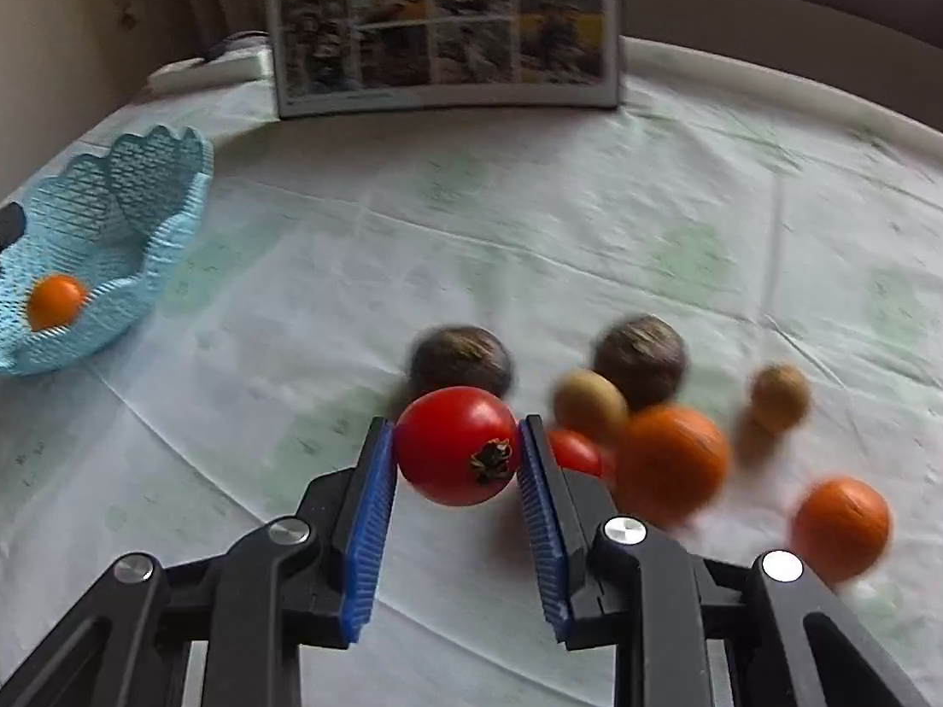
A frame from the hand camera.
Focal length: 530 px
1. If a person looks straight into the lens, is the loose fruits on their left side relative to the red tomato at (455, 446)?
yes
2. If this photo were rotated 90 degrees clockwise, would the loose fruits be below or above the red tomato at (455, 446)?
below
